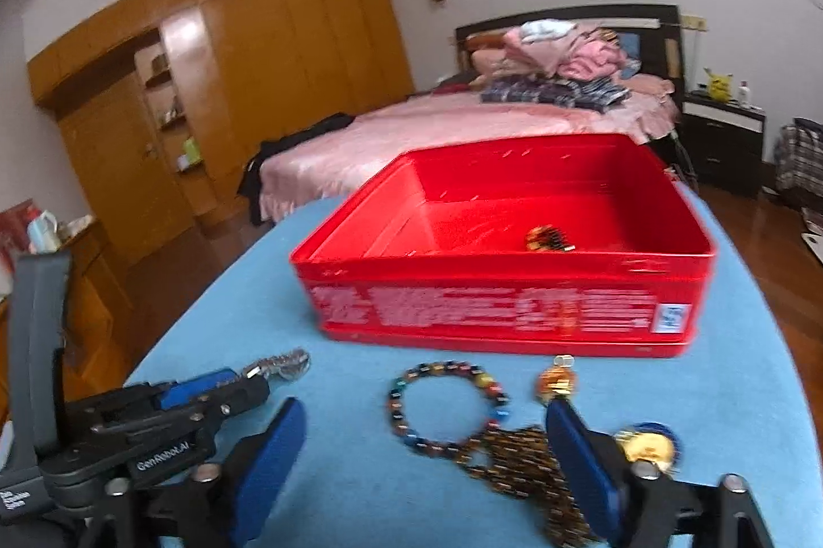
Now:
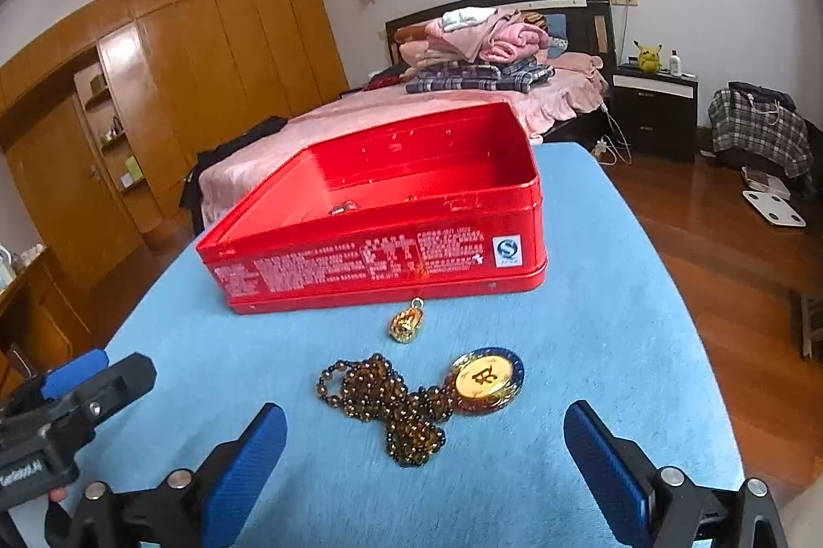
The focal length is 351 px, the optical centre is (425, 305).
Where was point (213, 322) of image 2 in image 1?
[300, 343]
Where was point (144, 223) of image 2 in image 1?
[198, 205]
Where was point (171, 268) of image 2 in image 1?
[237, 265]
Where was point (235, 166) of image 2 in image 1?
[300, 159]
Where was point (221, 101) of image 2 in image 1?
[286, 92]
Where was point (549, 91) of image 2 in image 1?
[624, 114]
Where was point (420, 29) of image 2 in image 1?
[496, 37]
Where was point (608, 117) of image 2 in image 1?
[677, 144]
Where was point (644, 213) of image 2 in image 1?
hidden
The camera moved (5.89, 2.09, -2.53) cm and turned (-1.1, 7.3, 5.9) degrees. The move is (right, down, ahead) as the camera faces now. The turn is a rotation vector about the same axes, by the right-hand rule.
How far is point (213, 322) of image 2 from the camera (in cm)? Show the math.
Match in image 1: (300, 343)
Lens distortion: too large to triangulate
Estimated depth ~ 26.2 cm
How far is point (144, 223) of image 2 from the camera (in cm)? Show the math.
Match in image 1: (198, 205)
Lens distortion: too large to triangulate
Estimated depth ~ 237.3 cm
